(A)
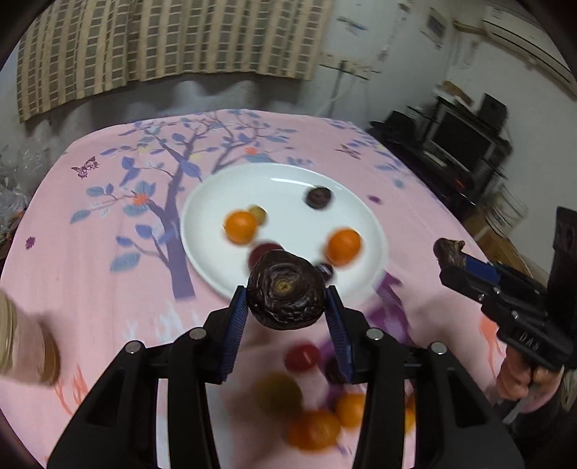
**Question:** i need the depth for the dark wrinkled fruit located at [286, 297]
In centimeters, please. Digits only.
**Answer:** 11.0

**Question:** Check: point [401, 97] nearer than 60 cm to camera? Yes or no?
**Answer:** no

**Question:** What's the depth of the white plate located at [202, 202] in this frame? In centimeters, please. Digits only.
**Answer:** 27.0

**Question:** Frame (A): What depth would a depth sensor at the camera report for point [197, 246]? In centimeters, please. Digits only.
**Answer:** 22.4

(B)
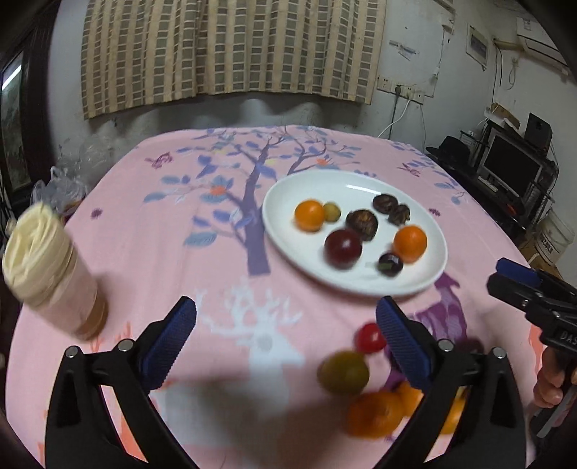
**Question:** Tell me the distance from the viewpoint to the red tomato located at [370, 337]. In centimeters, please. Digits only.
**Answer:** 16.5

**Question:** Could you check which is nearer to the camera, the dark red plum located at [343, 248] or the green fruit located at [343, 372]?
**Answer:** green fruit

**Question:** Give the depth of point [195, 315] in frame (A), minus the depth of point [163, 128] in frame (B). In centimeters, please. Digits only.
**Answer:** -68.1

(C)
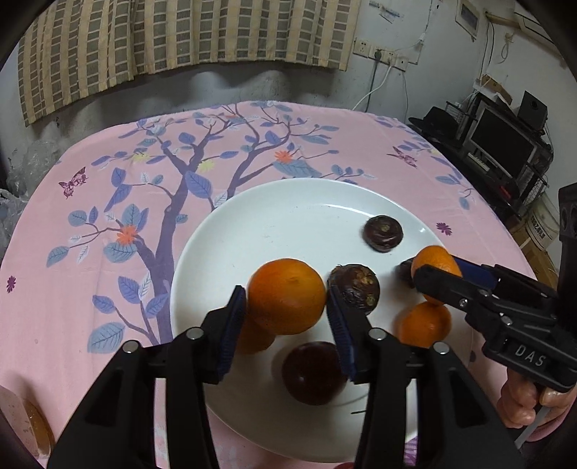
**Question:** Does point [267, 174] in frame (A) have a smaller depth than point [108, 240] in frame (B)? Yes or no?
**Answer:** no

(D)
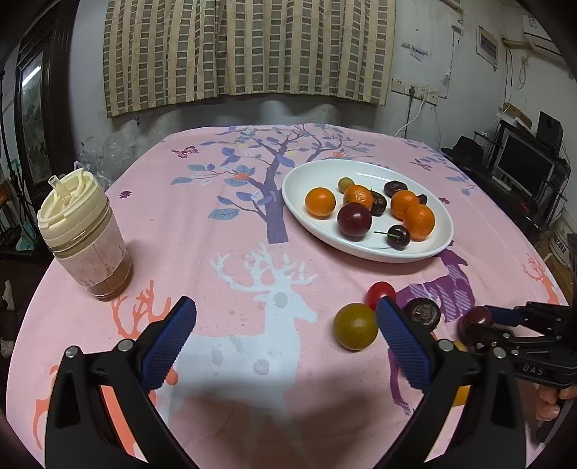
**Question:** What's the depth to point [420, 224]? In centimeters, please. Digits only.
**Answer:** 24.1

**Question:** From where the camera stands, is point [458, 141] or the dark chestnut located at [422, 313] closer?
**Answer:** dark chestnut located at [422, 313]

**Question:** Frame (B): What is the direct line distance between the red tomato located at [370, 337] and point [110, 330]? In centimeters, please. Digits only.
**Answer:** 24.4

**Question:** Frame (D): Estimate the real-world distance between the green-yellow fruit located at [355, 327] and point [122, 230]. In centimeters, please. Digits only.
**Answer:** 31.0

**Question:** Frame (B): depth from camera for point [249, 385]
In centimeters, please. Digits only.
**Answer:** 14.7

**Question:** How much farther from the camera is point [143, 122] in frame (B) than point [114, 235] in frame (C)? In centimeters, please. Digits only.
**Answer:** 63.4

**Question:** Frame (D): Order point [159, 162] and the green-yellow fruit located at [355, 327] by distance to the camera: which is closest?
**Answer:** green-yellow fruit located at [355, 327]

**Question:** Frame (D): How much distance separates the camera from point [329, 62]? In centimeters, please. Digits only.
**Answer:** 78.8

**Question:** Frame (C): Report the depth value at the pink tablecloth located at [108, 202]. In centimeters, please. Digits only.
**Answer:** 21.3

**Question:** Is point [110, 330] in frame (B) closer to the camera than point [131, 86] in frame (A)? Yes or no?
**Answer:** yes

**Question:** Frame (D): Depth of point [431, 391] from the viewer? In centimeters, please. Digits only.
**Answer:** 4.3

